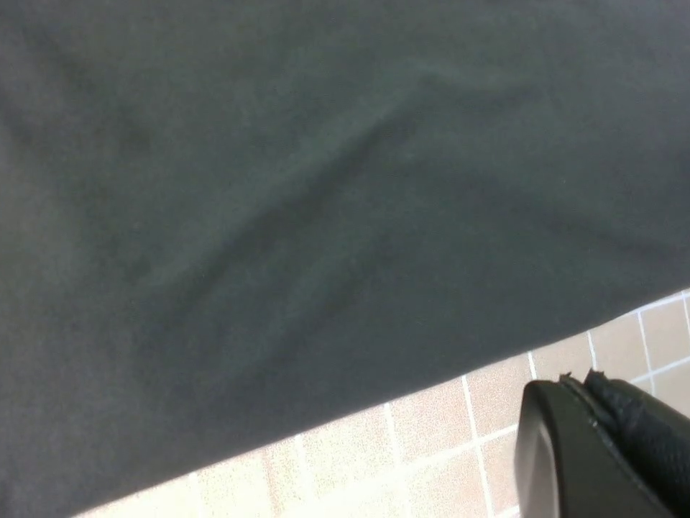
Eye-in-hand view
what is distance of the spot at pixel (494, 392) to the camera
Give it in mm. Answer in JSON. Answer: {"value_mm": 346}
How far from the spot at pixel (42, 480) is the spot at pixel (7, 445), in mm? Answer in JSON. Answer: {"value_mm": 17}
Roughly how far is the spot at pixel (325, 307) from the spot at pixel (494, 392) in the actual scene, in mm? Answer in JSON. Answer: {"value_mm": 118}
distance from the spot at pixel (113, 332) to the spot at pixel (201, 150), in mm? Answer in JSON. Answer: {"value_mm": 82}
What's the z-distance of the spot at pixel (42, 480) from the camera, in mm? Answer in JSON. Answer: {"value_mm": 223}
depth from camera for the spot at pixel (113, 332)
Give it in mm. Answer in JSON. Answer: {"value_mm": 242}
